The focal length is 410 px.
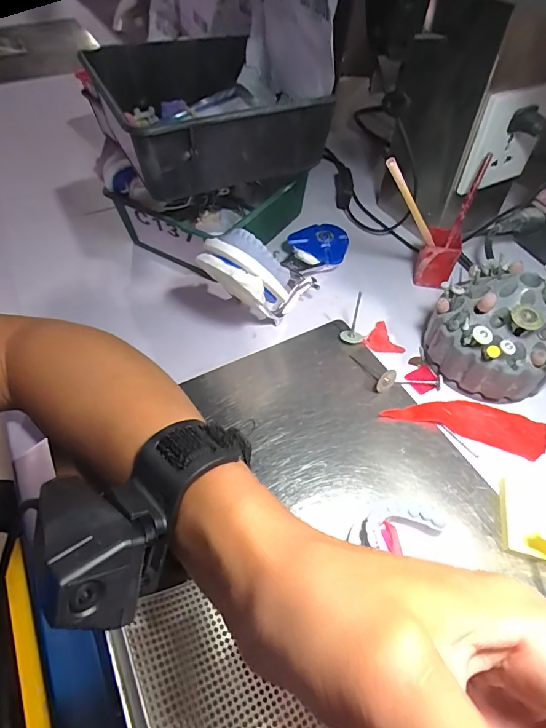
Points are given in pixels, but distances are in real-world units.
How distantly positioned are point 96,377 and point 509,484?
11.13 inches

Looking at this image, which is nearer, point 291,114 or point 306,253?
point 291,114

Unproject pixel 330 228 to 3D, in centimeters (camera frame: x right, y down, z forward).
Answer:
(6.1, -14.2, 43.3)

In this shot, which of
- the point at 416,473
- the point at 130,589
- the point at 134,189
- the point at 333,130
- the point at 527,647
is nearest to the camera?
the point at 527,647

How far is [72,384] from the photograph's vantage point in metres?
0.231

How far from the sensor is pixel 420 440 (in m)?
0.311

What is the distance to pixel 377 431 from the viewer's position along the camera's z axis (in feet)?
1.038

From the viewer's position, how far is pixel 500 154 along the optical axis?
390 mm

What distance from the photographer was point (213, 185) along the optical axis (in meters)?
0.345

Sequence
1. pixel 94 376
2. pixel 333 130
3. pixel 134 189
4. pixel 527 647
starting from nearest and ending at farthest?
pixel 527 647, pixel 94 376, pixel 134 189, pixel 333 130

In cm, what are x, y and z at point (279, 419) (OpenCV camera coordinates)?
(0.5, 4.4, 32.5)

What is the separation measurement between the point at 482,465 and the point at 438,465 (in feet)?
0.108

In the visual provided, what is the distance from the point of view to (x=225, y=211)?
0.438 meters

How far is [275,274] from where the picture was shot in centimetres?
32.4

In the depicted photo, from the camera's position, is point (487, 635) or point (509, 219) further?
point (509, 219)

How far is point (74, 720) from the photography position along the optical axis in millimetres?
251

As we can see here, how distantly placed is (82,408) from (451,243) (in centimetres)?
35.3

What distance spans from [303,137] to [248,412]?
0.758 ft

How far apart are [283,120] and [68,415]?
0.265 metres

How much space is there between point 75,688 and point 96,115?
680mm

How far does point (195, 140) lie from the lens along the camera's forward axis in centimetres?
30.5

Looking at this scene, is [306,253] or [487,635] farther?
[306,253]

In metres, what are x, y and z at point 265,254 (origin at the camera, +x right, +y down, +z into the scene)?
(-0.006, -0.084, 0.319)
